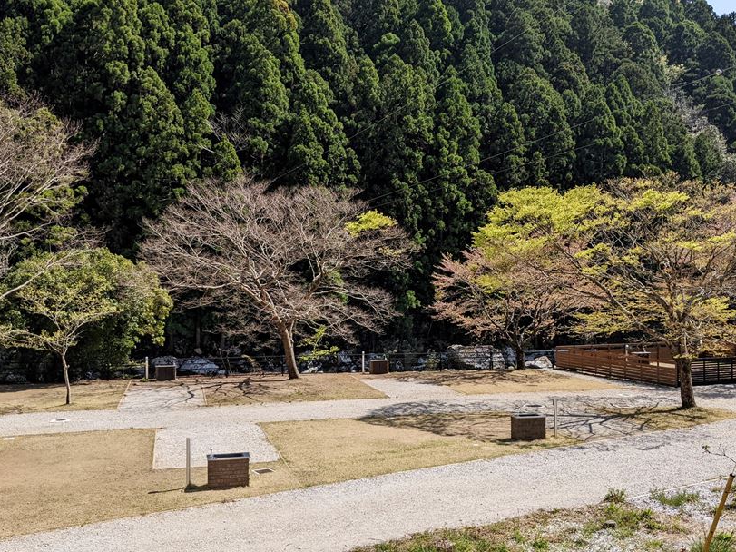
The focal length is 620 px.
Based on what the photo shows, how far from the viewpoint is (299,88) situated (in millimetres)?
30455

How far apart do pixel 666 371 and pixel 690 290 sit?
19.2 feet

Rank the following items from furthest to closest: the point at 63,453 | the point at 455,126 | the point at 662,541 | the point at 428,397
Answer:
the point at 455,126
the point at 428,397
the point at 63,453
the point at 662,541

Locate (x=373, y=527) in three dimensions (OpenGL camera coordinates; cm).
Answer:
(6, -284, -703)

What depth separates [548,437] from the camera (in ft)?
38.8

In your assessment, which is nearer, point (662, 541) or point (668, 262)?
point (662, 541)

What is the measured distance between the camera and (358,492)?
8.35 m

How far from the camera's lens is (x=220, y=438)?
12.1m

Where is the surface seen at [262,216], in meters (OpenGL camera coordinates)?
(-3.69, 2.09, -21.83)

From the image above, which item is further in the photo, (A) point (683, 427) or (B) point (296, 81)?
(B) point (296, 81)

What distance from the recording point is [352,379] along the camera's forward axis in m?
20.9

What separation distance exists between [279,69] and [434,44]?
11876mm

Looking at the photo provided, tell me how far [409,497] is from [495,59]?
3830cm

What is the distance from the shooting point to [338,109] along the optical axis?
1291 inches

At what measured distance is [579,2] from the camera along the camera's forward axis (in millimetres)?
50569

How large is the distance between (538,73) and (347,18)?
13.0m

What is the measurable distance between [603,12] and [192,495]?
5515cm

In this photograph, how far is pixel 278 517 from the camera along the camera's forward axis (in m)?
7.44

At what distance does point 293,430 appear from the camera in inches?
500

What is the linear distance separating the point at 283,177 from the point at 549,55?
23.0 m

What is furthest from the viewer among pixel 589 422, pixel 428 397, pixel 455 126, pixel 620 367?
pixel 455 126

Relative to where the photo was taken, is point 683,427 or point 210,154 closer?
point 683,427

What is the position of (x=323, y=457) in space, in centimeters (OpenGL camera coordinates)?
(-74, -303, -1040)
